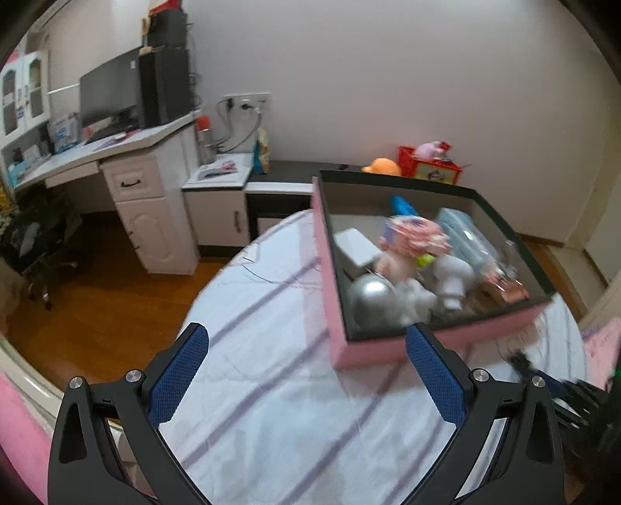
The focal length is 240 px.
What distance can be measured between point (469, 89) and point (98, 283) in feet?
8.150

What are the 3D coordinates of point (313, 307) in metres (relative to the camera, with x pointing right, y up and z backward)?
(0.008, -0.047, -0.212)

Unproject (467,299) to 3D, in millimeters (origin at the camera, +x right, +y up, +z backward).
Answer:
(182, -48, -219)

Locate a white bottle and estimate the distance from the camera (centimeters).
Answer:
(451,276), 18.9 centimeters

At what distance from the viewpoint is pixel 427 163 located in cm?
104.8

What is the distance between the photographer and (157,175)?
0.751m

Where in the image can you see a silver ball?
[372, 303]

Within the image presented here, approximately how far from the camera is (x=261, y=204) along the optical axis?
104.1cm

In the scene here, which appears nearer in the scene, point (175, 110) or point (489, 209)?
point (489, 209)

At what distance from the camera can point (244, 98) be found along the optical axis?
1.011 meters

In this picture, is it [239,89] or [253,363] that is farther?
[239,89]

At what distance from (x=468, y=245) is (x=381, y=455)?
0.221m

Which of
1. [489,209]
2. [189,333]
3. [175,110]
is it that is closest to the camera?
[189,333]

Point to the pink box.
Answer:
(333, 311)

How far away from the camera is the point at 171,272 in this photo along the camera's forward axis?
44.10 inches

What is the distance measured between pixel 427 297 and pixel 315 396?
0.365 feet

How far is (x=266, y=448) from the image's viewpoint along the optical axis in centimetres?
12.0

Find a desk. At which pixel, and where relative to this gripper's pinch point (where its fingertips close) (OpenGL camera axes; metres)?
[148,183], offset (-0.612, 0.319, -0.634)

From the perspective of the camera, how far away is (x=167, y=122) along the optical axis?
791mm

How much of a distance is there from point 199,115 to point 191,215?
52.5 centimetres

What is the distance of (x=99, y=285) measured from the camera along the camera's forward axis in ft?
3.375
